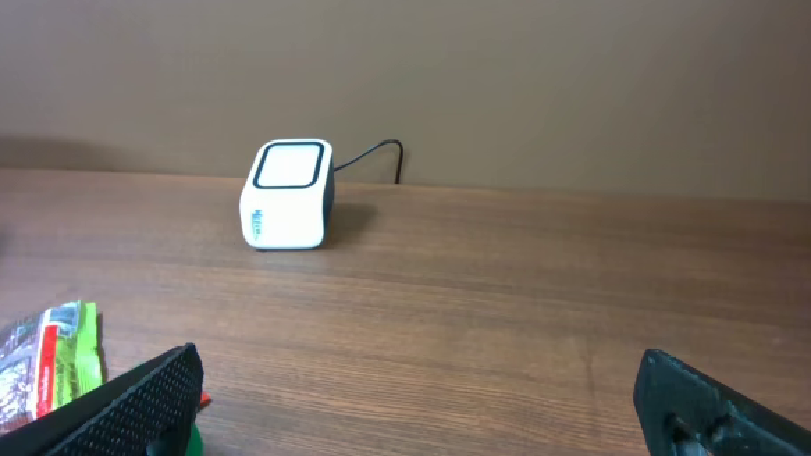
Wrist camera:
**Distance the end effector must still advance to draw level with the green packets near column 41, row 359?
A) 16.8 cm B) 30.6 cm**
A

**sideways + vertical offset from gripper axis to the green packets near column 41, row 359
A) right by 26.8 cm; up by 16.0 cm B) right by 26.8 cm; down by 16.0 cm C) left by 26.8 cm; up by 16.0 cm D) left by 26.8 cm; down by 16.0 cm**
D

